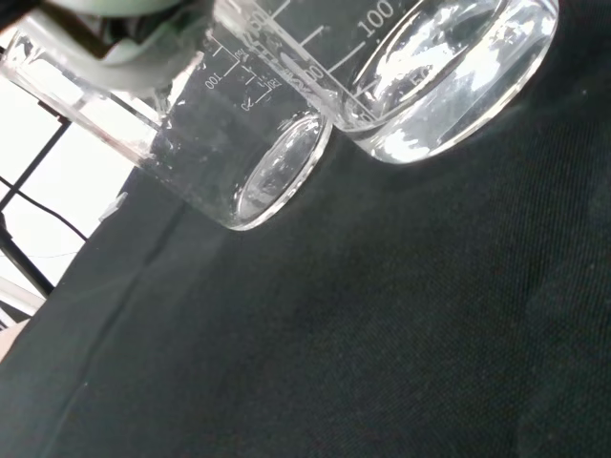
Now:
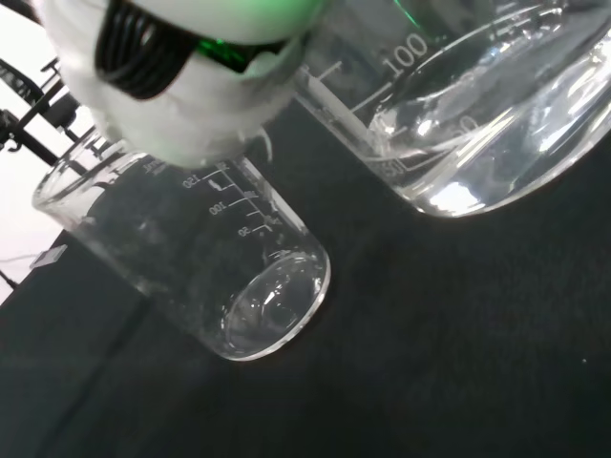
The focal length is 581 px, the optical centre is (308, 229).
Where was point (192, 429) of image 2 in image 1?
[203, 297]
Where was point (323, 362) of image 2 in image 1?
[317, 202]
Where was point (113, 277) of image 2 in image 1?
[158, 202]
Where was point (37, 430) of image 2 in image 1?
[89, 340]
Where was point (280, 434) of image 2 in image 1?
[274, 275]
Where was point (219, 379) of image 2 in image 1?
[229, 249]
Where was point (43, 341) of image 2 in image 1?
[102, 270]
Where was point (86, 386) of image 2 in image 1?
[128, 293]
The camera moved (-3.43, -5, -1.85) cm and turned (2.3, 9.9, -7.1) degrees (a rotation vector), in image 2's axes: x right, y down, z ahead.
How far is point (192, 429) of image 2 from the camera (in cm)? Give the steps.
Same point in image 1: (203, 297)
Lens distortion: small
Without the rotation = (203, 297) rotated by (-2.3, -9.9, 7.1) degrees = (85, 304)
Shift in y = 304 − 429 = -125 px
Pixels from centre = 304 − 229 = 75 px
Depth = (focal length × move down − pixels from centre × move ahead) ÷ shift = (581 × (-5) − 75 × (-1.85)) ÷ (-125) = (-2905 − (-138.75)) ÷ (-125) = -2766.25 ÷ (-125) = 22.1 cm
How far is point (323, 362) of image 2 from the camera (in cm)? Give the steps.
Same point in image 1: (317, 202)
Lens distortion: small
Without the rotation = (317, 202) rotated by (-2.3, -9.9, 7.1) degrees = (218, 220)
Shift in y = 220 − 362 = -142 px
Pixels from centre = 220 − 229 = -9 px
Depth = (focal length × move down − pixels from centre × move ahead) ÷ shift = (581 × (-5) − (-9) × (-1.85)) ÷ (-142) = (-2905 − 16.65) ÷ (-142) = -2921.65 ÷ (-142) = 20.6 cm
